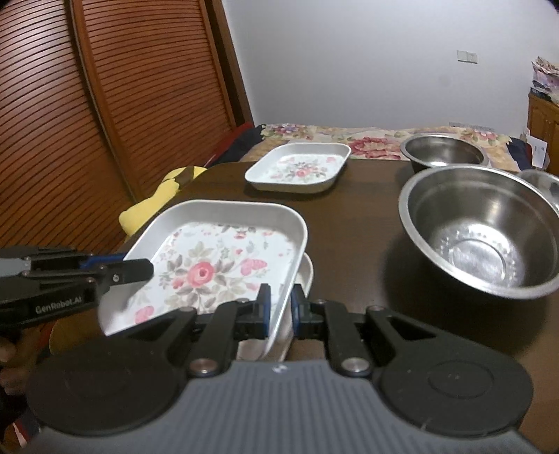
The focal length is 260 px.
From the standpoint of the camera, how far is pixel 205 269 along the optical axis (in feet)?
0.579

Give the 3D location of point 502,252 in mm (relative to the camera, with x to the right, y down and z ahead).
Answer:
(216, 24, 182)

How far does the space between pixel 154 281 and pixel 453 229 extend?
0.274 metres

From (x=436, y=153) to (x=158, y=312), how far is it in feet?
1.277

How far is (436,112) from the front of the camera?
1.591m

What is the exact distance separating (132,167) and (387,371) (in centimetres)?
93.3

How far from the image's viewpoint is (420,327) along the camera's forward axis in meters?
0.070

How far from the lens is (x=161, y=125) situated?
87.0cm

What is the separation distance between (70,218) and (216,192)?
0.580 m

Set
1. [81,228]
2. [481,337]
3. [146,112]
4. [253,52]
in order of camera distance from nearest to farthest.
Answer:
1. [481,337]
2. [81,228]
3. [146,112]
4. [253,52]

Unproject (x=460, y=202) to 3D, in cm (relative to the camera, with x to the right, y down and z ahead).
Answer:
(18.2, -2.6, 21.7)

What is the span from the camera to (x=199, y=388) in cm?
4.7

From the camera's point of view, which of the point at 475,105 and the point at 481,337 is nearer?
the point at 481,337

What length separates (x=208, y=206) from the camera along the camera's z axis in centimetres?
20.5

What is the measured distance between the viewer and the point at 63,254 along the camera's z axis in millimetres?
157

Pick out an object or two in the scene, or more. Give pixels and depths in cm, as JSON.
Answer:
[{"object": "big steel bowl", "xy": [481, 240], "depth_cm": 20.1}]

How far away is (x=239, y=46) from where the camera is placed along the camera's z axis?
6.103ft

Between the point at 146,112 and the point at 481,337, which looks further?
the point at 146,112
